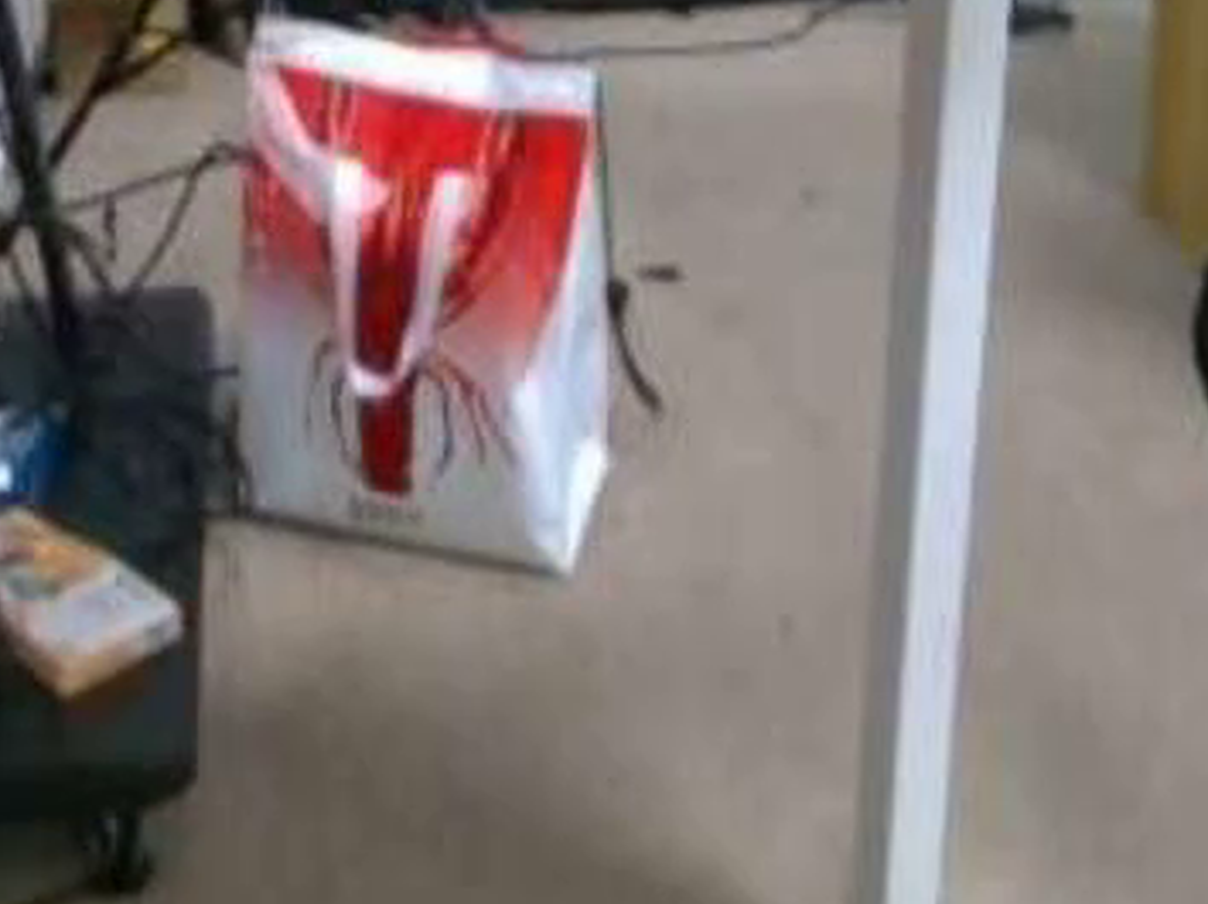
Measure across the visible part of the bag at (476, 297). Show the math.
Real size ≈ 29.1 cm
Endpoints: (245, 292), (603, 301)
Size in the image = √((603 - 245)² + (301 - 292)²) = 358 px
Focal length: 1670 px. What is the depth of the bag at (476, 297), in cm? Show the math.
Depth = focal length · real size / size in the image = 1670 · 29.1 / 358 = 135.7 cm
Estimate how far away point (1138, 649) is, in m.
1.215
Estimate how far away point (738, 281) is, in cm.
186.5
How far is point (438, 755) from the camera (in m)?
1.135
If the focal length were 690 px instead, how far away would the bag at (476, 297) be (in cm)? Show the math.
Depth = focal length · real size / size in the image = 690 · 29.1 / 358 = 56.1 cm
